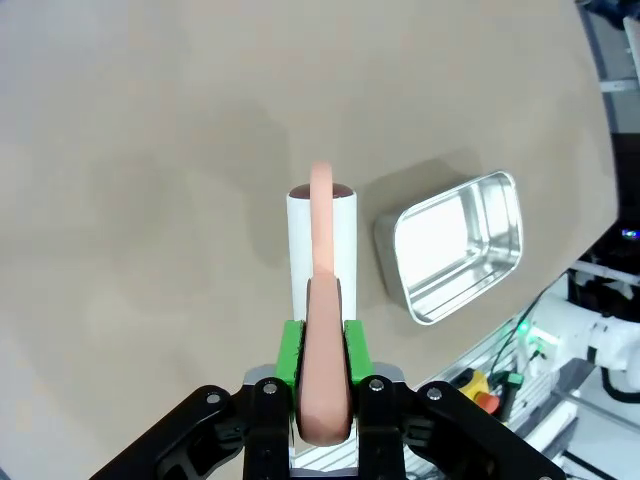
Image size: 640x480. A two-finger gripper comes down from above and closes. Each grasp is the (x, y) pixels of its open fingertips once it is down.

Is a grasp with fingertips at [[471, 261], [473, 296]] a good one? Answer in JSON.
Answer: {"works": true}

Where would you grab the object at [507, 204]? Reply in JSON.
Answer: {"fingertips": [[440, 165], [444, 210]]}

